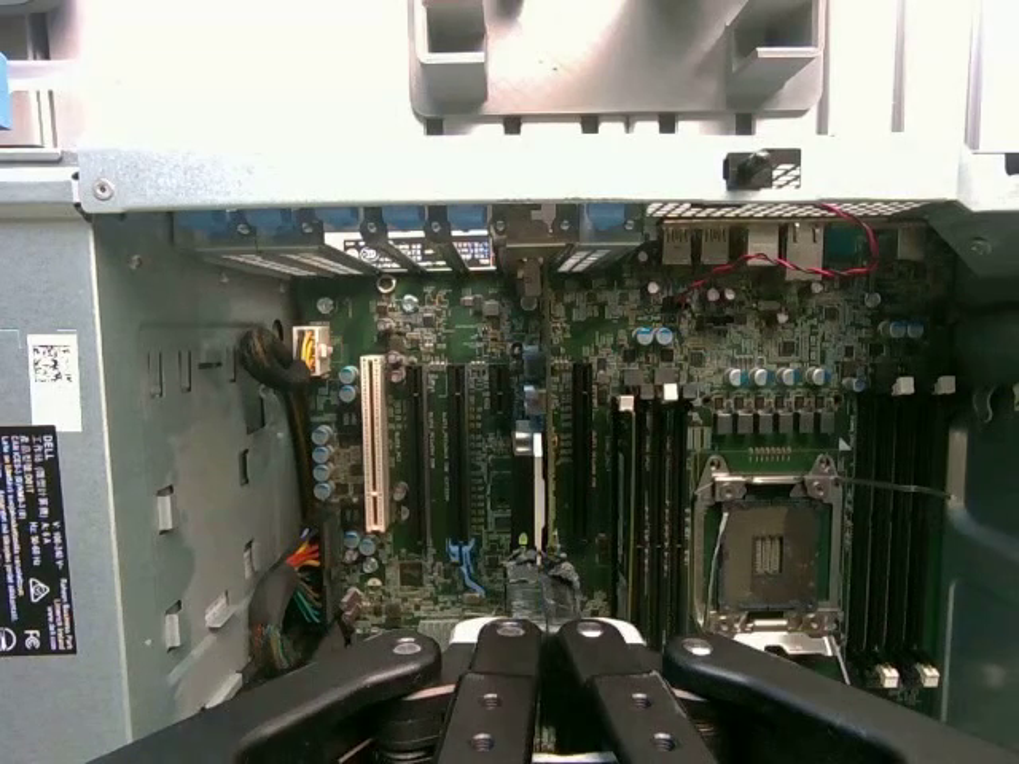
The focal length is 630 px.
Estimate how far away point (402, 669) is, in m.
0.093
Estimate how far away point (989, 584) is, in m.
0.292
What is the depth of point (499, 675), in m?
0.093
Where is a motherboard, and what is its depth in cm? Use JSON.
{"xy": [656, 438], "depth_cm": 30.9}
